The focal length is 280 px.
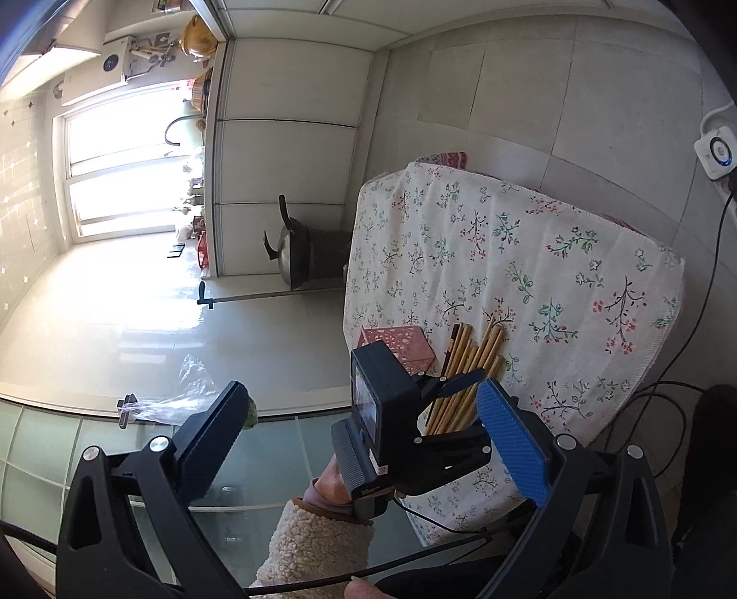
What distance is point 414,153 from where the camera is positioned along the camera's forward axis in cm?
89.0

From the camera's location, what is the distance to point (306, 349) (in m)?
1.092

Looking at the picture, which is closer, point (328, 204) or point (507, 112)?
point (507, 112)

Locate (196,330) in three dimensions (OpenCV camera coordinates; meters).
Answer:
(-0.702, 0.105, 1.040)

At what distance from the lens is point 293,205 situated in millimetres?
1273

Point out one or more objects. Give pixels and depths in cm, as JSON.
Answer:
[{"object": "pan", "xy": [294, 253], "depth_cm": 111.2}, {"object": "chopsticks", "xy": [478, 355], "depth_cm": 31.9}, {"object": "cloth", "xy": [529, 258], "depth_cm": 24.6}, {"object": "plastic bag", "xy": [184, 391], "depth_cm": 57.3}, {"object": "basket", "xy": [404, 347], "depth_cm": 41.8}]

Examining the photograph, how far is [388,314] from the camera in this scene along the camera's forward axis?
22.15 inches

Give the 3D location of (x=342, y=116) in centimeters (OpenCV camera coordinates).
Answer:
(-10.0, -85.3, 107.8)

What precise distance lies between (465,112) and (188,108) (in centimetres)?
149.1

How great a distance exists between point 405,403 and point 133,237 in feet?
7.590

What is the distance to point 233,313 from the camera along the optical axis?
1172 mm

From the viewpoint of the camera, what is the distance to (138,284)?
3.854 ft

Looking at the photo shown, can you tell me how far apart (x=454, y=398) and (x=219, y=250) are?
1.315 metres

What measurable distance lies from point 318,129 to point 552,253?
1197 millimetres

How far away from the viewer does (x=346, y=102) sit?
104.1cm

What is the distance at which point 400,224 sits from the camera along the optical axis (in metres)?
0.498

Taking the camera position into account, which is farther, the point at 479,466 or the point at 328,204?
the point at 328,204

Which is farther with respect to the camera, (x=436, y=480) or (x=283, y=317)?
(x=283, y=317)
